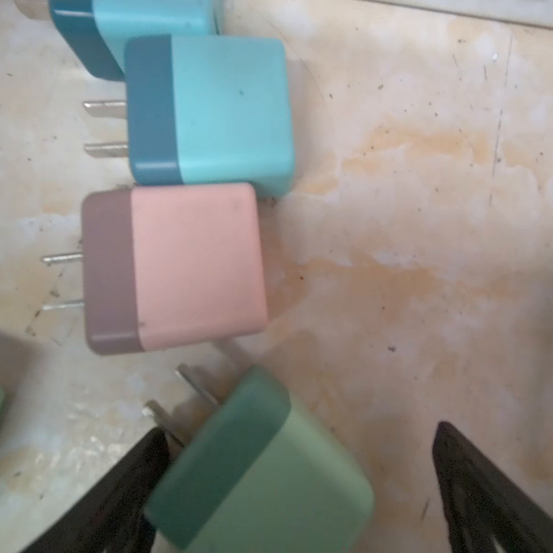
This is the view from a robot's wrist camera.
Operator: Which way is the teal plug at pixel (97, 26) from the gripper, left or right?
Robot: left
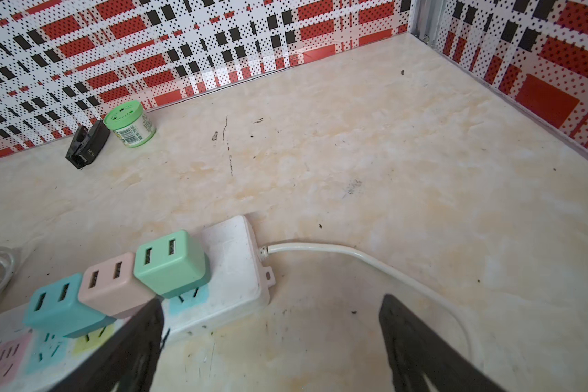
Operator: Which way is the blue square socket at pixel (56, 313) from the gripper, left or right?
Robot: left
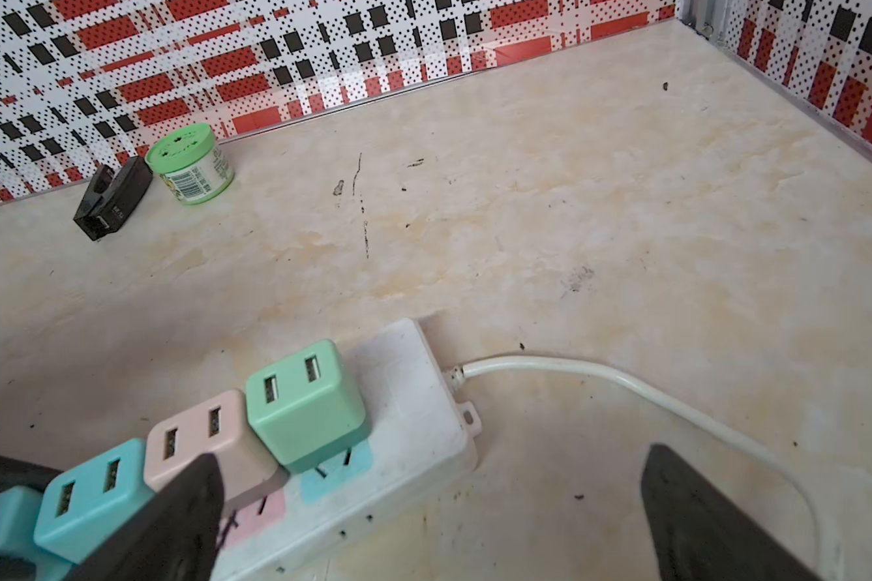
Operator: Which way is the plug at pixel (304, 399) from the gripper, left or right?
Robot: left
